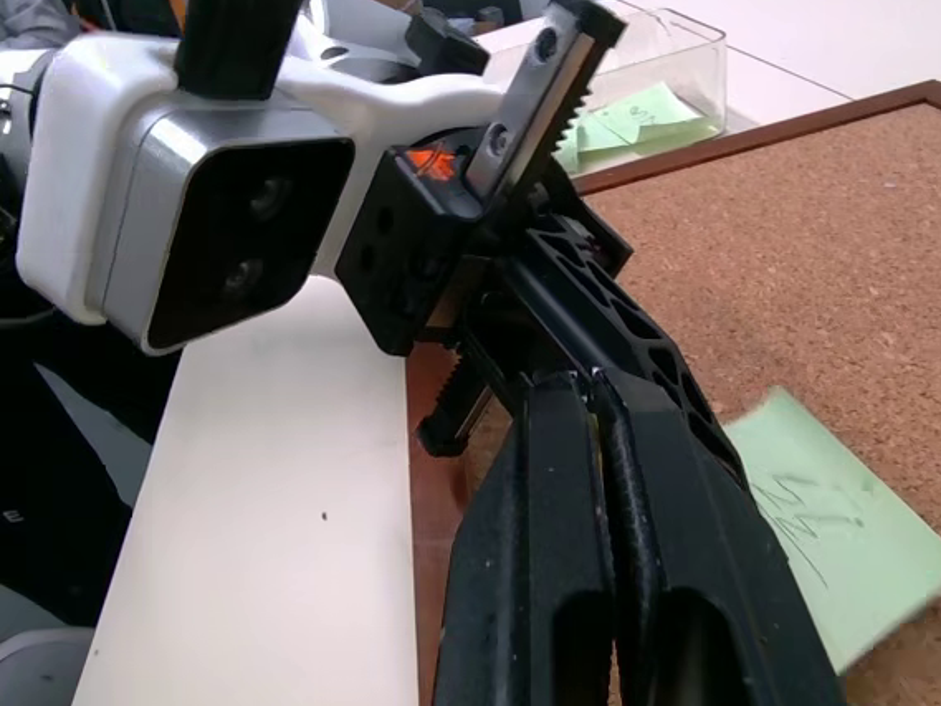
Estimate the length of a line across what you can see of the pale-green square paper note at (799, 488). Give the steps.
Real span: about 6.3 cm
Edge pixels: (743, 415), (904, 623)
Apparent span = sqrt((904 - 743)^2 + (623 - 415)^2) = 263 px
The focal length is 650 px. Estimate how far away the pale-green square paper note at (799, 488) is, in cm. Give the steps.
Depth = focal length * real span / apparent span = 650 * 6.3 / 263 = 15.6 cm
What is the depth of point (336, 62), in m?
0.152
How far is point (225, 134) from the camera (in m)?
0.095
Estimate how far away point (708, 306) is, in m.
0.232
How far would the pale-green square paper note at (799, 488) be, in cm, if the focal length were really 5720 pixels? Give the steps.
Depth = focal length * real span / apparent span = 5720 * 6.3 / 263 = 137.0 cm
